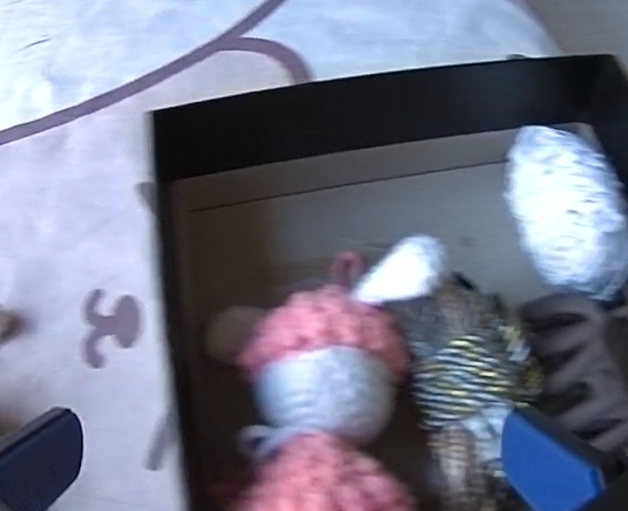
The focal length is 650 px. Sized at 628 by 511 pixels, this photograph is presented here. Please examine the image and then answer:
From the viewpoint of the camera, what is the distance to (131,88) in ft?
1.09

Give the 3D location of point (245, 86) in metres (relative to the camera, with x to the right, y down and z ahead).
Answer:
(-0.036, -0.088, 0.330)

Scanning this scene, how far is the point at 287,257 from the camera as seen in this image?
0.28m

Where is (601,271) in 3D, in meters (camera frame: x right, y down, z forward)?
(0.109, 0.006, 0.230)

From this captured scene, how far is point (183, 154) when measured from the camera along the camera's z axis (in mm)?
254

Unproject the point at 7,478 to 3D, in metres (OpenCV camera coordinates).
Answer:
(-0.048, 0.035, 0.089)

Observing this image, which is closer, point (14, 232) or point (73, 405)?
point (73, 405)

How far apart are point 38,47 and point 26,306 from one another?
0.18 metres

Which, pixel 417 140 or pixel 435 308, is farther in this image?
pixel 417 140

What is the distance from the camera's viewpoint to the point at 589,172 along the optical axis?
246 mm

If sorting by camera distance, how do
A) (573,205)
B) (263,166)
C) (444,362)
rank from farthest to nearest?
1. (263,166)
2. (573,205)
3. (444,362)

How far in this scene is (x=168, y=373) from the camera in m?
0.18

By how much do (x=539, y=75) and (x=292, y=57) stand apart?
14.1 centimetres

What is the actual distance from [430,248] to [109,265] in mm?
146

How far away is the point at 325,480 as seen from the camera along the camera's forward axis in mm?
172

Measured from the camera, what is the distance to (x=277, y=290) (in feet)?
0.88

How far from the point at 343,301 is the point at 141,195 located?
0.13 m

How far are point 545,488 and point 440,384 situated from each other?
0.12m

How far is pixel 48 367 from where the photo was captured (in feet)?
0.84

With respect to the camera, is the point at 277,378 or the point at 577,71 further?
the point at 577,71

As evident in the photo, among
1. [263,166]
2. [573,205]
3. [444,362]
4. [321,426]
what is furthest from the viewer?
[263,166]

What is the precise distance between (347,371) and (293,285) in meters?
0.08

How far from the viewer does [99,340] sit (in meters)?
0.26
